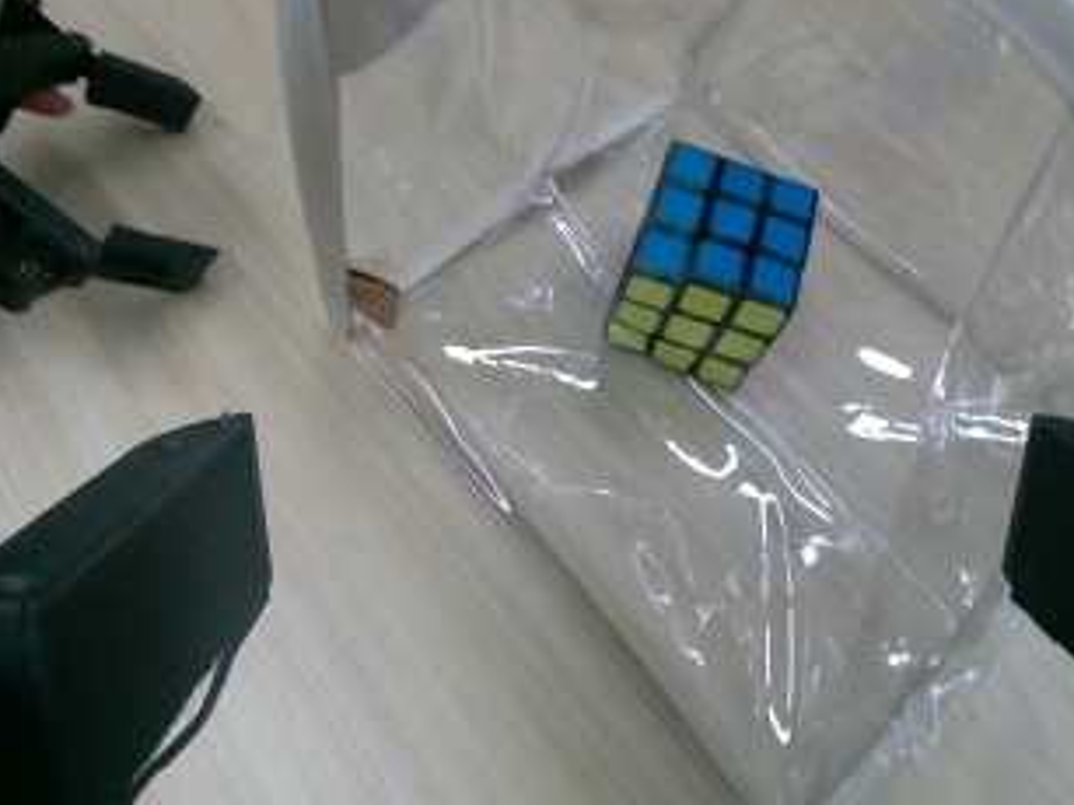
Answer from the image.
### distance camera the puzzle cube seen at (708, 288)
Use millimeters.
248 millimeters

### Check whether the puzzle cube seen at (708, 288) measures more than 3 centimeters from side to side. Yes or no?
Yes

